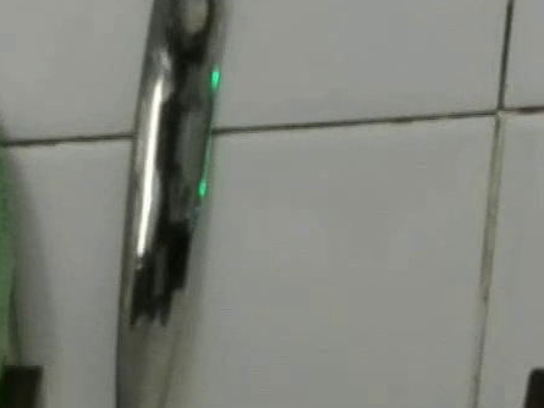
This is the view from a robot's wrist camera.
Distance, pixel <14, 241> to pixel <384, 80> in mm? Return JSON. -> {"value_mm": 88}
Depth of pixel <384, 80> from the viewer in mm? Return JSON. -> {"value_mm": 202}
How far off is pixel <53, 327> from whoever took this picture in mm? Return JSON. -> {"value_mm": 205}
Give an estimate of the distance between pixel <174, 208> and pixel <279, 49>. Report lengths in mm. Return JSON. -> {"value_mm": 40}
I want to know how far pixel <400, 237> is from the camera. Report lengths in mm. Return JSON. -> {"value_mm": 213}
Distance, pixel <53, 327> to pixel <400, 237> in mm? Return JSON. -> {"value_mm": 83}
